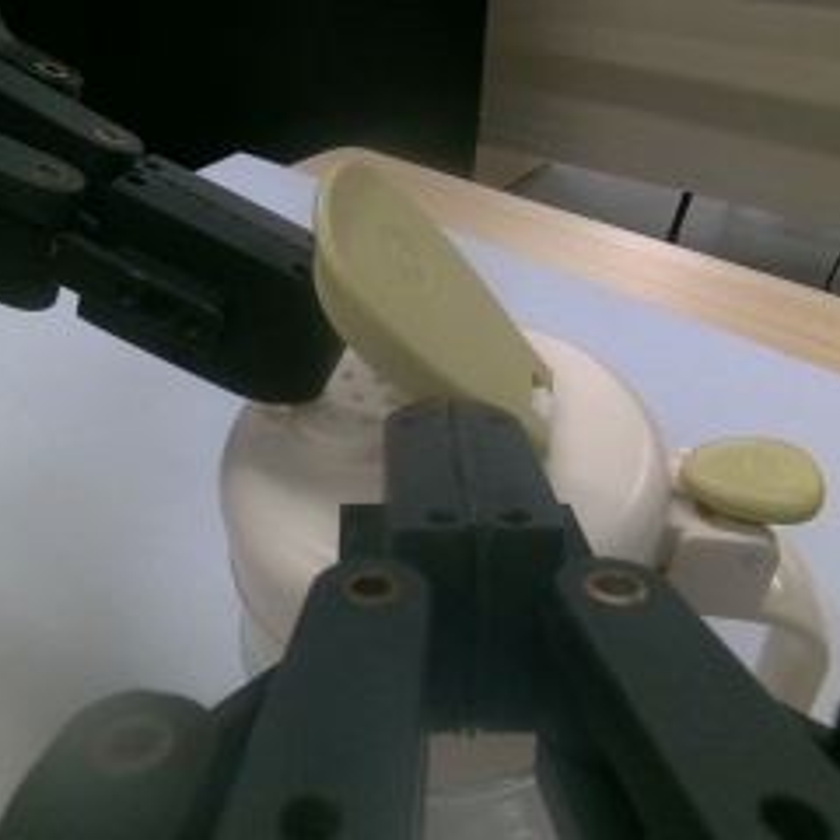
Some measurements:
Judging from the image, the round yellow knob is about 2.2 centimetres long.
From the lens, the round yellow knob is about 12.2 centimetres away.
